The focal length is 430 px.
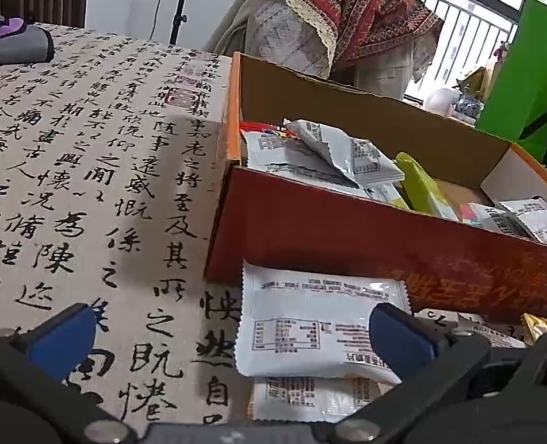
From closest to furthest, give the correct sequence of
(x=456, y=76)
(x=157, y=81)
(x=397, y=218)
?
1. (x=397, y=218)
2. (x=157, y=81)
3. (x=456, y=76)

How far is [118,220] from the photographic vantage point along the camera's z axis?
0.787ft

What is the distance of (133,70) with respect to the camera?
463mm

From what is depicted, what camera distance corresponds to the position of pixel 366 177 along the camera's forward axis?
0.238 metres

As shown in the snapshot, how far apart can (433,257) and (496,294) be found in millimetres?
68

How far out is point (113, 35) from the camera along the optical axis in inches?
22.37

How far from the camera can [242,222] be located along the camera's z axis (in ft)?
0.650

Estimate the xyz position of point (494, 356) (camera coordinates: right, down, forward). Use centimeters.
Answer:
(5.3, 3.2, 8.9)

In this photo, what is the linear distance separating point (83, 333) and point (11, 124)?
254 mm

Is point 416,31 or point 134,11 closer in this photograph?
point 416,31

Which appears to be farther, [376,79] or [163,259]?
[376,79]

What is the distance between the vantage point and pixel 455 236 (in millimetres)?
209

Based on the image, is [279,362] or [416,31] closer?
[279,362]

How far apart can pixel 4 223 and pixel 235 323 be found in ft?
0.452

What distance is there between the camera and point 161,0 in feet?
4.975

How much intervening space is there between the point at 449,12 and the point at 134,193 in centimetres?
385.1

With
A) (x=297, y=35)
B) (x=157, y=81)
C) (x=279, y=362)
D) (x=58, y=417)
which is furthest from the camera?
(x=297, y=35)

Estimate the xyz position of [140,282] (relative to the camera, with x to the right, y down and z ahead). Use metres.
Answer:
(-0.066, 0.031, 0.206)

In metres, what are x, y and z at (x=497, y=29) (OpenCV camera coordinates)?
(2.118, -1.733, 3.308)

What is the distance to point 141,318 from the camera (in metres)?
0.189

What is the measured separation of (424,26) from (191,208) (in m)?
1.086

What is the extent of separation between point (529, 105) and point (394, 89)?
71.7 centimetres

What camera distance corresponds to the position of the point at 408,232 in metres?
0.205
